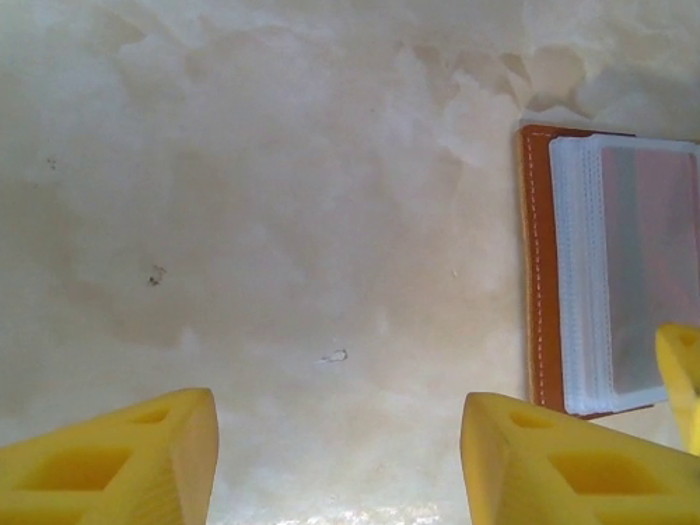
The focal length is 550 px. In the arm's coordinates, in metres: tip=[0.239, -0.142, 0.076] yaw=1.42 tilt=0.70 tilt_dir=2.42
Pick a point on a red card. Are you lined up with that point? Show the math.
Red card: pixel (648, 255)
Where the gripper would land if lowered vertically: (241, 365)
Offset right in the picture ~ 0.146 m
Offset up in the picture ~ 0.034 m
Picture right, in the arm's axes = (cos(yaw), sin(yaw)) = (cos(1.42), sin(1.42)) = (0.150, 0.989)
Picture up, in the arm's axes = (-sin(yaw), cos(yaw)) = (-0.989, 0.150)
Move = offset right * picture right + offset up * picture up = 0.146 * (0.150, 0.989) + 0.034 * (-0.989, 0.150) = (-0.012, 0.149) m
New position = tip + move = (0.239, -0.142) + (-0.012, 0.149) = (0.227, 0.007) m
Length of the move = sqrt((-0.012)**2 + 0.149**2) = 0.149 m
Lined up (within 0.02 m)? 0.149 >= 0.02, so no
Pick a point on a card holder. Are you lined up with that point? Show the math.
Card holder: pixel (541, 283)
Where the gripper would land if lowered vertically: (241, 365)
Offset right in the picture ~ 0.102 m
Offset up in the picture ~ 0.024 m
Picture right, in the arm's axes = (cos(yaw), sin(yaw)) = (cos(1.42), sin(1.42)) = (0.150, 0.989)
Picture up, in the arm's axes = (-sin(yaw), cos(yaw)) = (-0.989, 0.150)
Move = offset right * picture right + offset up * picture up = 0.102 * (0.150, 0.989) + 0.024 * (-0.989, 0.150) = (-0.008, 0.104) m
New position = tip + move = (0.239, -0.142) + (-0.008, 0.104) = (0.231, -0.038) m
Length of the move = sqrt((-0.008)**2 + 0.104**2) = 0.104 m
Lined up (within 0.02 m)? 0.104 >= 0.02, so no
